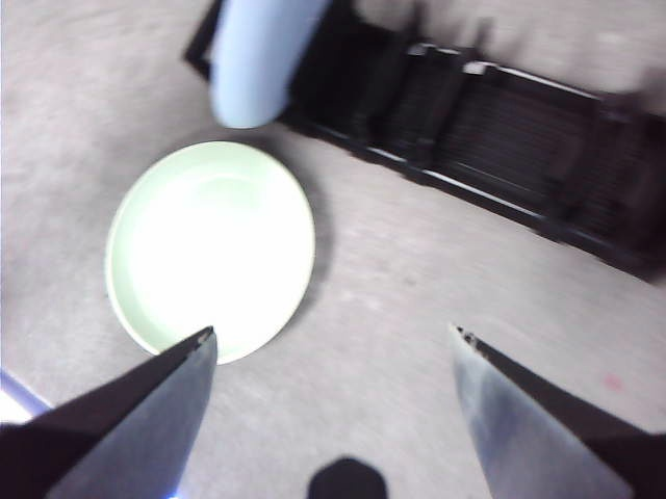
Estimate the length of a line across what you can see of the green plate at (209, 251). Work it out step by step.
True size ≈ 19.7 cm
Edge pixels: (108, 236), (312, 265)
Size in pixels = √((312 − 108)² + (265 − 236)²) = 206 px
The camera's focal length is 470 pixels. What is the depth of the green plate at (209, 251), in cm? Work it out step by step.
Distance from the camera = focal length × true size / size in pixels = 470 × 19.7 / 206 = 44.9 cm
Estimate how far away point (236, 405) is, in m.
0.405
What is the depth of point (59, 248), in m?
0.486
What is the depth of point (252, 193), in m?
0.438
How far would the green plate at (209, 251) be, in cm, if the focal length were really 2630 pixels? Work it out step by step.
Distance from the camera = focal length × true size / size in pixels = 2630 × 19.7 / 206 = 251.5 cm
